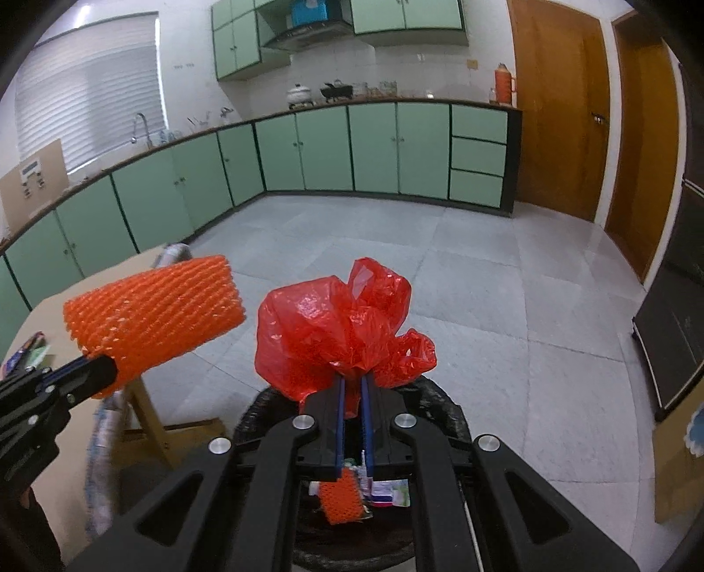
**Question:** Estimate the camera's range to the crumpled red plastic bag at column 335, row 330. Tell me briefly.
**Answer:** Approximately 0.12 meters.

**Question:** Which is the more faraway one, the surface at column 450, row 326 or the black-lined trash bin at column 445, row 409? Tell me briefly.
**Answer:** It's the surface at column 450, row 326.

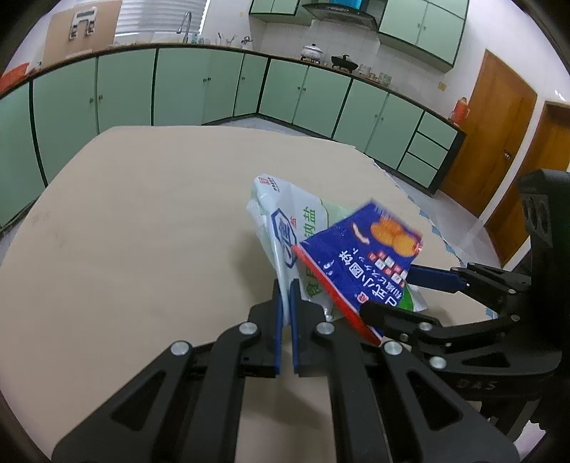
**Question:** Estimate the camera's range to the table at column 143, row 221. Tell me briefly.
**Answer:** Approximately 0.17 meters.

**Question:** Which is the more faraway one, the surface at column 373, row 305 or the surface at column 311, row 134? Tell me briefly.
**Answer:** It's the surface at column 311, row 134.

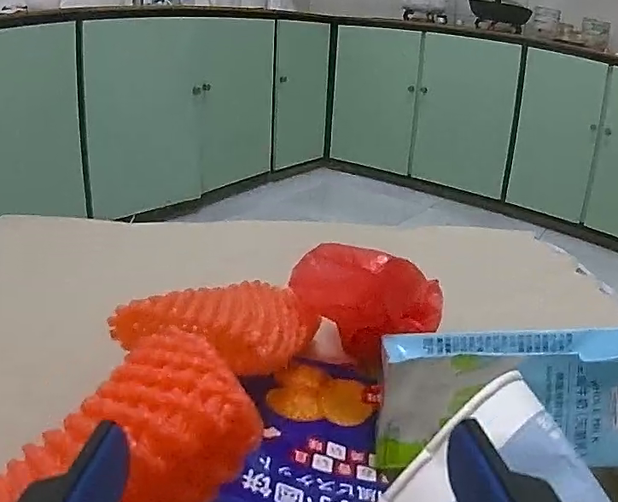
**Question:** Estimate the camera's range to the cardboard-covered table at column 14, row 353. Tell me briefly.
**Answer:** Approximately 0.28 meters.

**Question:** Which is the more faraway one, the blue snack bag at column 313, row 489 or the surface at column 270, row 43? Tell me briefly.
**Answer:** It's the surface at column 270, row 43.

